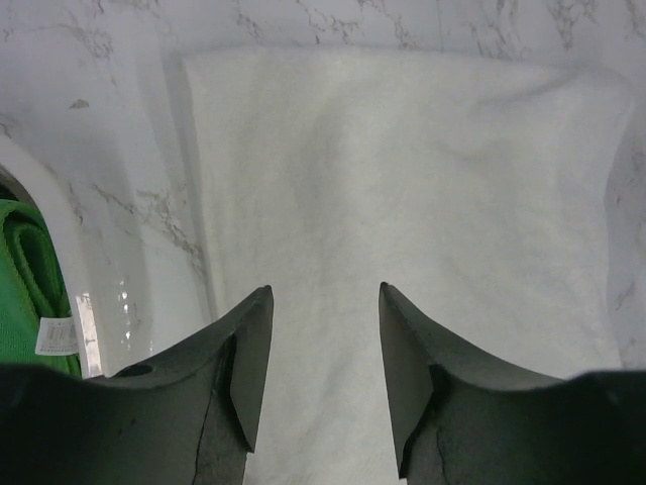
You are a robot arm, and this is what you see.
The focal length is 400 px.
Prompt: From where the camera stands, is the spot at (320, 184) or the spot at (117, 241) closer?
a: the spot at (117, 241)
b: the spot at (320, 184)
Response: a: the spot at (117, 241)

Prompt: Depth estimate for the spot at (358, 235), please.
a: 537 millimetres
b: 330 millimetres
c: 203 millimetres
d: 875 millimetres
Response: b: 330 millimetres

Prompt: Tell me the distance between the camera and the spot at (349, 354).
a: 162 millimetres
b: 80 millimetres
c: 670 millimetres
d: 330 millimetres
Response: d: 330 millimetres

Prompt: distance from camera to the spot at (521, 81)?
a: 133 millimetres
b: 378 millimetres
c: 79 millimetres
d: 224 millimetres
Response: b: 378 millimetres

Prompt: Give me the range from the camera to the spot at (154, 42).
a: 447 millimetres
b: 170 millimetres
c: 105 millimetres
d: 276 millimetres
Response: d: 276 millimetres

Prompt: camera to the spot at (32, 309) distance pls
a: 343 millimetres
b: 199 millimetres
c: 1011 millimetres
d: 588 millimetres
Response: b: 199 millimetres

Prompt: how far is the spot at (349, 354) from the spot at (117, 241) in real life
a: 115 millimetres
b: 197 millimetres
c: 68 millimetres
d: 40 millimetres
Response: b: 197 millimetres

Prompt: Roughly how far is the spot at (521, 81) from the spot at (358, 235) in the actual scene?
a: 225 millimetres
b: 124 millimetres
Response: a: 225 millimetres

